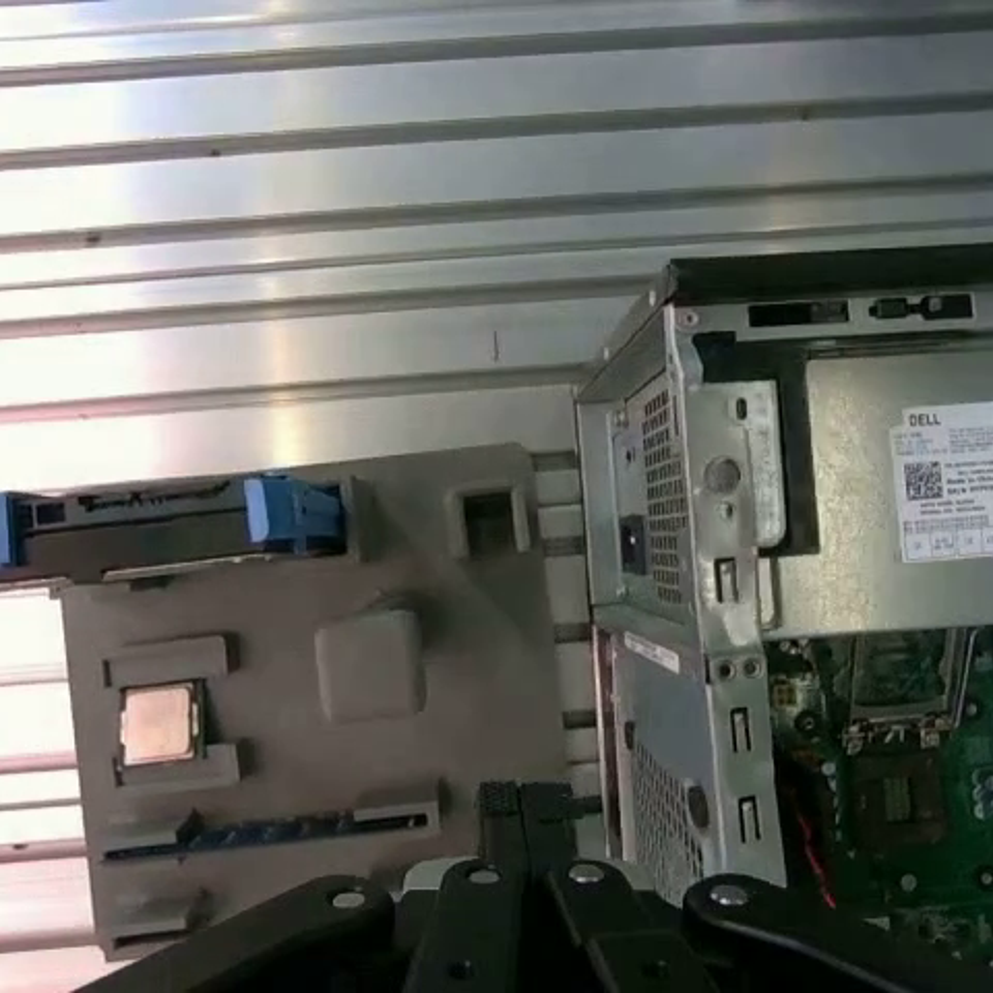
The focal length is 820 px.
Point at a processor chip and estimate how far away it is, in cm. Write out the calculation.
Pixel: (162, 714)
Opposite edges: (121, 727), (200, 720)
Apparent span = √((200 − 121)² + (727 − 720)²) = 79 px
True span ≈ 3.4 cm
Depth = focal length × true span ÷ apparent span = 820 × 3.4 ÷ 79 = 35.3 cm
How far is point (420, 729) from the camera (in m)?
0.368
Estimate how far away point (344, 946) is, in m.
0.104
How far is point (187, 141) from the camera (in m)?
0.386
